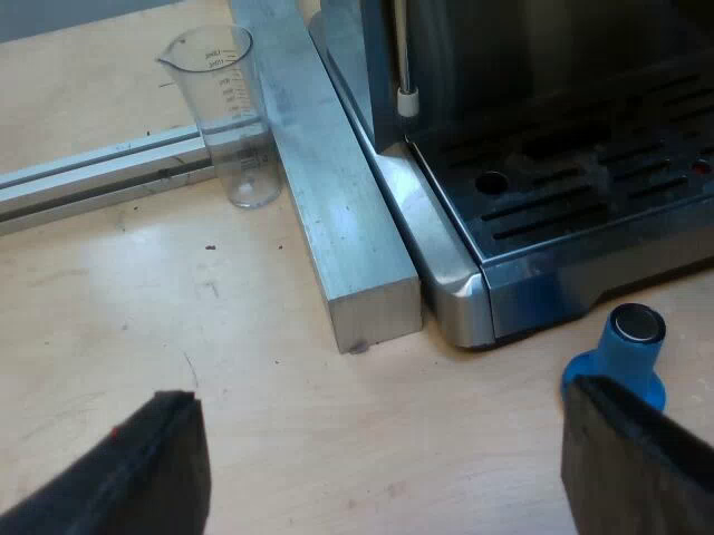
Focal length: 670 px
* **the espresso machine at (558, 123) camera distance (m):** 0.417
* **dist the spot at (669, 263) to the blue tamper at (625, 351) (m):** 0.100
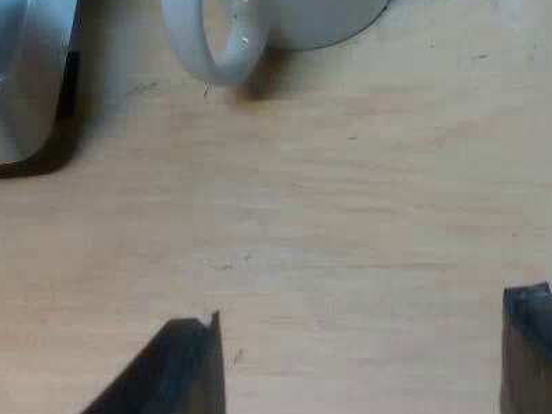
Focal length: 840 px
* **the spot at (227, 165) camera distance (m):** 0.332
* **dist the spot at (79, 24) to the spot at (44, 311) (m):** 0.141
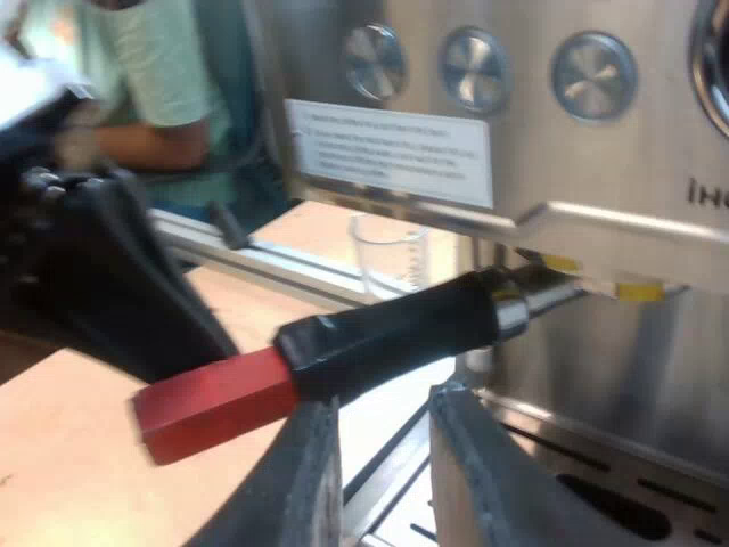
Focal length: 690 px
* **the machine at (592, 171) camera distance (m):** 0.176
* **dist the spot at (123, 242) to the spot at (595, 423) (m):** 0.253
